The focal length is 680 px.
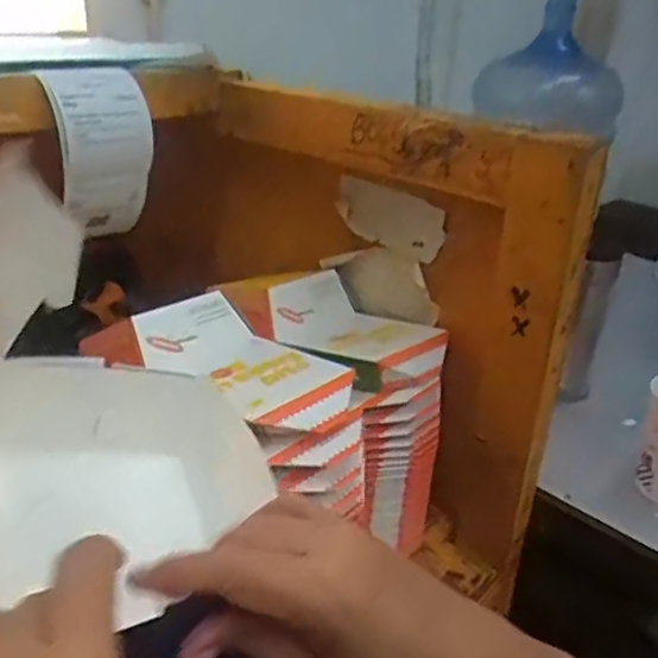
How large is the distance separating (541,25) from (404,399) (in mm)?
868

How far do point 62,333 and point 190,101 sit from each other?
0.415m

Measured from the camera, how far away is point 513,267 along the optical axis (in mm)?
511

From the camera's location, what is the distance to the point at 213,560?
24.6 cm

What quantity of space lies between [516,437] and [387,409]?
0.122 m

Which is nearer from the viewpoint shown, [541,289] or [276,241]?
[541,289]

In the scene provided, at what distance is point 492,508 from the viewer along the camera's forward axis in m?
0.635

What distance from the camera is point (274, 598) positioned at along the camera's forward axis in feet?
0.769

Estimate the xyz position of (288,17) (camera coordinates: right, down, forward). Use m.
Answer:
(-0.076, -0.582, 1.266)

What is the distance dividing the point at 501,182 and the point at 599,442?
51.0cm

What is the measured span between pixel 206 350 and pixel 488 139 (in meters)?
0.271

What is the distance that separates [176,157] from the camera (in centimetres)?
75.7

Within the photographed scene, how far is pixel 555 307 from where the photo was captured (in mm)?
508

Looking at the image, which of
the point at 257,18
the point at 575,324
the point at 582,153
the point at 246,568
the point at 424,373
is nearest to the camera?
the point at 246,568

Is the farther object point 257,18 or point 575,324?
point 257,18

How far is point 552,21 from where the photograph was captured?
1106mm

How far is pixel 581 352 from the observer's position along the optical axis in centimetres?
87.1

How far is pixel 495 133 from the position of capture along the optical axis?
488mm

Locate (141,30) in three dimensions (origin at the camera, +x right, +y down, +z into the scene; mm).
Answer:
(-284, -454, 1031)

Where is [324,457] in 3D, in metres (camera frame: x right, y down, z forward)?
(-0.003, 0.087, 0.458)

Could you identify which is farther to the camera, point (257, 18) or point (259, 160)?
point (257, 18)

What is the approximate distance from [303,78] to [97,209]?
2.707ft

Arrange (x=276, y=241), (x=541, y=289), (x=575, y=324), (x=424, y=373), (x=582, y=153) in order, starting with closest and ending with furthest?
(x=582, y=153) → (x=541, y=289) → (x=424, y=373) → (x=276, y=241) → (x=575, y=324)
